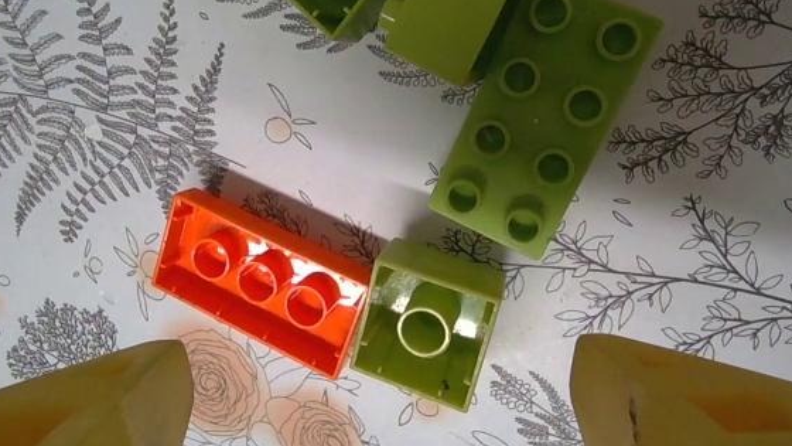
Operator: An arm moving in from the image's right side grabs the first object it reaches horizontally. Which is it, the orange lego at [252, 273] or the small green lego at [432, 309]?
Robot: The small green lego.
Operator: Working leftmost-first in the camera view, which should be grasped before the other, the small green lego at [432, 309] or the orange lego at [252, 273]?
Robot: The orange lego.
